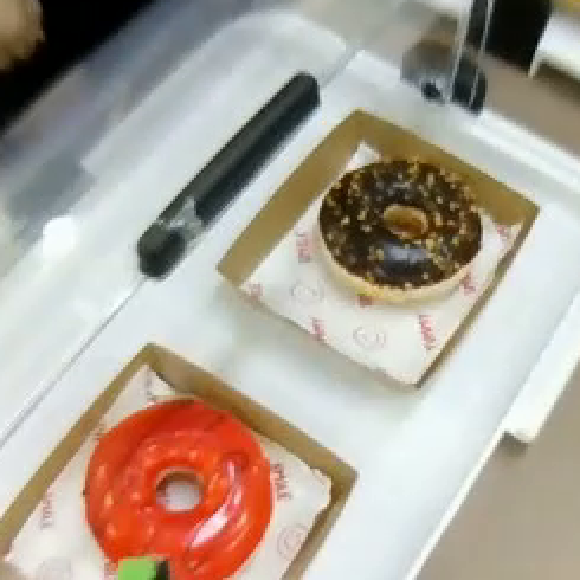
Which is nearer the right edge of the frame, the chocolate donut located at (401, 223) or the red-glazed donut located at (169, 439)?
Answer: The chocolate donut
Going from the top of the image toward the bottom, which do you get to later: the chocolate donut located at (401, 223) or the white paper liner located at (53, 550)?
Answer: The white paper liner
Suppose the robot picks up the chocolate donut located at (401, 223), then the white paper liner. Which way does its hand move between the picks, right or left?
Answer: Left
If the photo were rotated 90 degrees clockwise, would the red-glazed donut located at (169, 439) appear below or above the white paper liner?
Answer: Below
